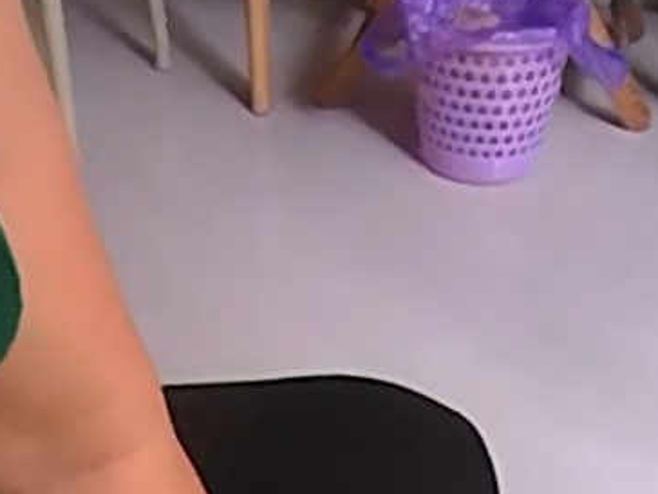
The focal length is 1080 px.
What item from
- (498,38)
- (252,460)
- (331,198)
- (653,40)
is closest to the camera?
(252,460)

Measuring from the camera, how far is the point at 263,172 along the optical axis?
159.5 cm

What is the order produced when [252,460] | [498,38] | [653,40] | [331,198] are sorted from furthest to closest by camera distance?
[653,40], [331,198], [498,38], [252,460]

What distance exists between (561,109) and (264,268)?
1.570 feet

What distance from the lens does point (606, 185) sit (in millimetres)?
1451

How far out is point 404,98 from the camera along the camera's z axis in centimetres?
175.0

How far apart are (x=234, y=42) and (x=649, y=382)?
768 mm

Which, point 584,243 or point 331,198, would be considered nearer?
point 584,243

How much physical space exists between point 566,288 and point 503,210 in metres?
0.147

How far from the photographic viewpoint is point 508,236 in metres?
1.425

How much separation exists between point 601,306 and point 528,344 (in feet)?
0.337

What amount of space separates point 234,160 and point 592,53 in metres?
0.559

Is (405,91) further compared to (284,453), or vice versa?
(405,91)

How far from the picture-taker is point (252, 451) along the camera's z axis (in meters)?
0.494

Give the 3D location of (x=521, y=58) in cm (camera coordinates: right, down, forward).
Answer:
(22.7, -22.1, 128.0)

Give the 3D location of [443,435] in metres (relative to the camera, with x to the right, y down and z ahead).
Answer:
(0.053, 0.087, 0.497)

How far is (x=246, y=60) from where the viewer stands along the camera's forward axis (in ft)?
5.210

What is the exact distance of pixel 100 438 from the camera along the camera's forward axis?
0.359 m

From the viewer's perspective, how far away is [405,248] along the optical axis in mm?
1475

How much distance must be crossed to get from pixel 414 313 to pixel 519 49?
37.9 centimetres

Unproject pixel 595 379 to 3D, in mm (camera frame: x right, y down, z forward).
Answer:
(324, 159, 1289)

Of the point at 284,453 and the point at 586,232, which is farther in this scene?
the point at 586,232

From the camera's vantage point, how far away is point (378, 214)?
1.511 m
